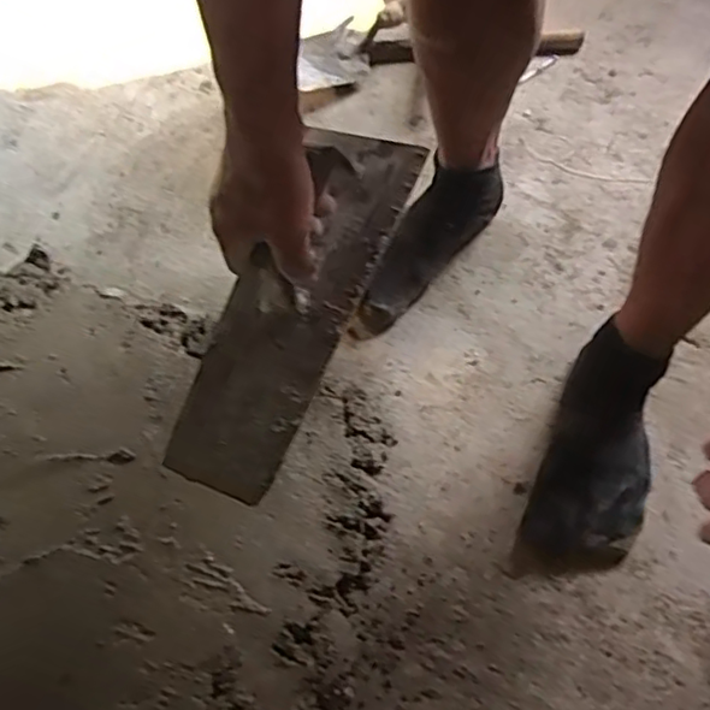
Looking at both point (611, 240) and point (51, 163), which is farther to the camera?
point (51, 163)

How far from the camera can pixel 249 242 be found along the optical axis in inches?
18.88

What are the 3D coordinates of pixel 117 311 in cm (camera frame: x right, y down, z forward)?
(-24.7, -4.6, 74.3)

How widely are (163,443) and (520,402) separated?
0.346m

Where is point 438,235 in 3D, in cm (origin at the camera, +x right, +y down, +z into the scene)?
(8.7, -12.5, 74.5)

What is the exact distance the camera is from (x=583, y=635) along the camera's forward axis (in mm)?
597

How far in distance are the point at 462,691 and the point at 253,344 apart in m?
0.325

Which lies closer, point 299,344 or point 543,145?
point 299,344

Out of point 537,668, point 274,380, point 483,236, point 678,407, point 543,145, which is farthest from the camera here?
point 543,145

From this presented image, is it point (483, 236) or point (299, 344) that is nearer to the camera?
point (299, 344)

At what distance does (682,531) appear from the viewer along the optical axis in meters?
0.642

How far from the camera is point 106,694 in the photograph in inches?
21.95

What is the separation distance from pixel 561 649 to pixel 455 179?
45.1 centimetres

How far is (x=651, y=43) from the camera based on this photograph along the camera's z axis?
992 millimetres

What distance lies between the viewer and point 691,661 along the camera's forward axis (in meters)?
0.585

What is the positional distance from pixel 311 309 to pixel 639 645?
15.29 inches

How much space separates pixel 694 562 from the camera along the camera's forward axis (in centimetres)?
62.8

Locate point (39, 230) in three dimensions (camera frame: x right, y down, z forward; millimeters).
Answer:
(-369, -145, 834)

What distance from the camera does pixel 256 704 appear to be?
1.802 ft

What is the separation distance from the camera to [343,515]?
628 millimetres

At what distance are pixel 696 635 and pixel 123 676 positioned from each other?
468 millimetres

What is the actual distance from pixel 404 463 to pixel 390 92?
0.518 metres

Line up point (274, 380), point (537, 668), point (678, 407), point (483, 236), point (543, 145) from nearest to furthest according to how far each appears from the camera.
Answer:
point (274, 380) → point (537, 668) → point (678, 407) → point (483, 236) → point (543, 145)
